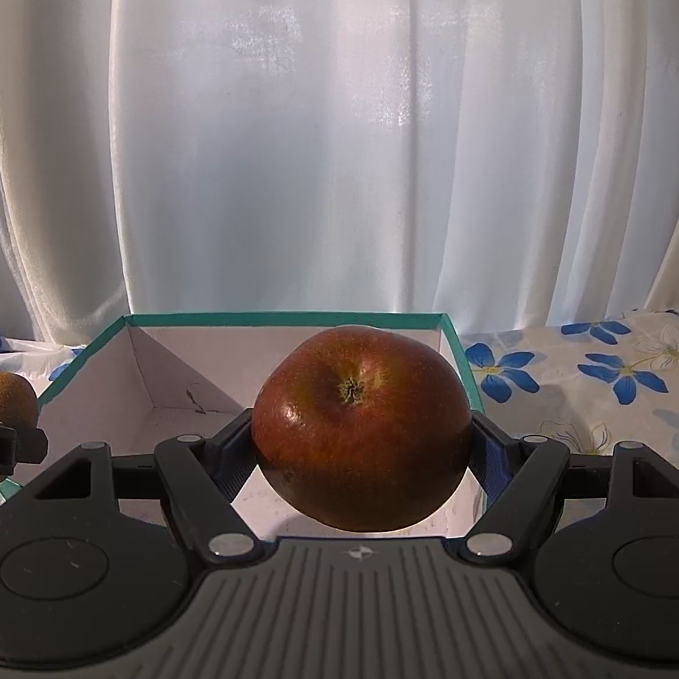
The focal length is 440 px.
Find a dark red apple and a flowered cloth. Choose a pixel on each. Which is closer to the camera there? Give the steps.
Dark red apple: at (362, 420), depth ≈ 10.1 cm
Flowered cloth: at (646, 378), depth ≈ 39.8 cm
Compare the depths: 10.1 < 39.8
Answer: dark red apple
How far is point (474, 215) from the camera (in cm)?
43.2
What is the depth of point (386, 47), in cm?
34.5
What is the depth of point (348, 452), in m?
0.099
